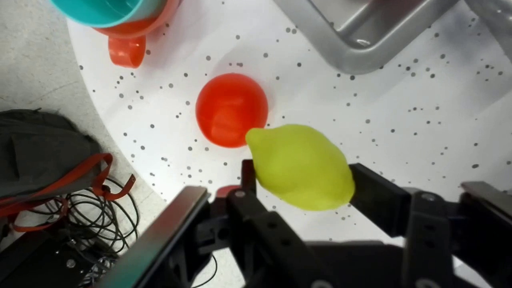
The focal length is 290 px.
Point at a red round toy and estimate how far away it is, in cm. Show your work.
Pixel: (231, 110)
Endpoints: (204, 135), (257, 83)
Apparent size = √((257 - 204)² + (135 - 83)²) = 74 px
Actual size ≈ 4.6 cm
Distance = focal length · actual size / apparent size = 290 · 4.6 / 74 = 18.0 cm
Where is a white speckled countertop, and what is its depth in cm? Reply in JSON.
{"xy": [400, 132], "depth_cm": 20.8}
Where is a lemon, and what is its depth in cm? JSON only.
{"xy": [299, 165], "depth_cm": 14.2}
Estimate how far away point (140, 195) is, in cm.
85.9
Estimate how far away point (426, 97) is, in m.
0.198
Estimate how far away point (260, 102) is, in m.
0.179
